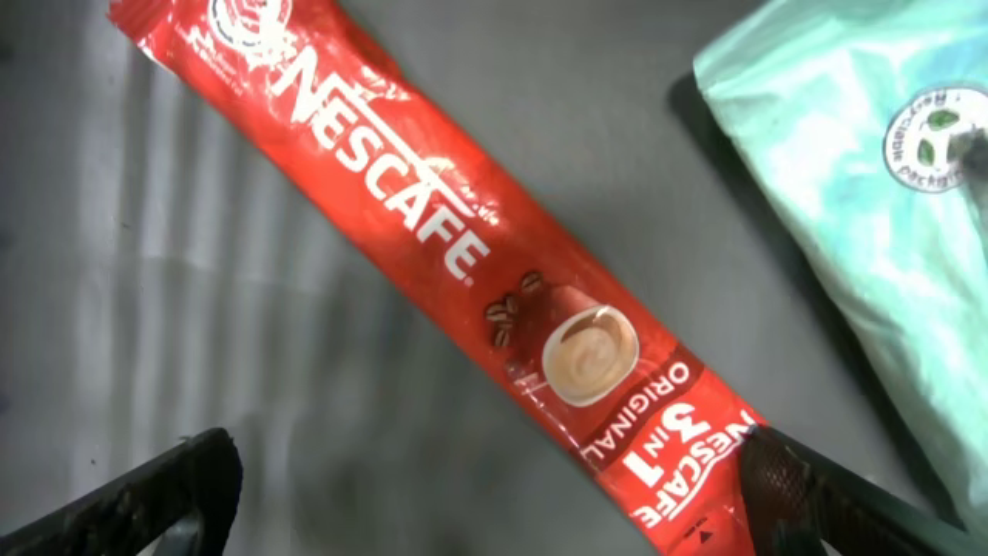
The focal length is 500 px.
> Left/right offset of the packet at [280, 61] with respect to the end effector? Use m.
Left 0.039m.
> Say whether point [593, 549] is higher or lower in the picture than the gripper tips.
Lower.
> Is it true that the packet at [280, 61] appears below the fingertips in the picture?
No.
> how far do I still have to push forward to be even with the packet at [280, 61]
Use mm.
About 29mm.
